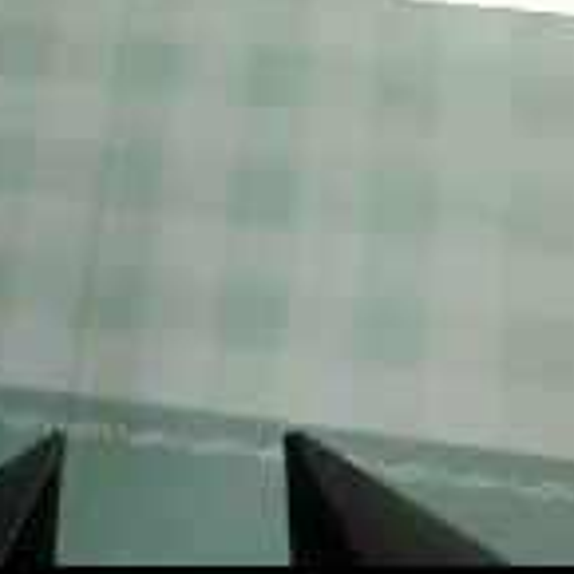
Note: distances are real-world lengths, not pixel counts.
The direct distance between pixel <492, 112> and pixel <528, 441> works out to 20 cm.
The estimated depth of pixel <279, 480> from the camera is 50 cm.
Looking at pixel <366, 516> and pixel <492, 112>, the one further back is pixel <492, 112>.
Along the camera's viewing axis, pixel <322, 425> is 51 cm out.
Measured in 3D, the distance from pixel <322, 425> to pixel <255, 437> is 4 cm.
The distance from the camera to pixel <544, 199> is 55 cm.
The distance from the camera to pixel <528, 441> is 51 cm.
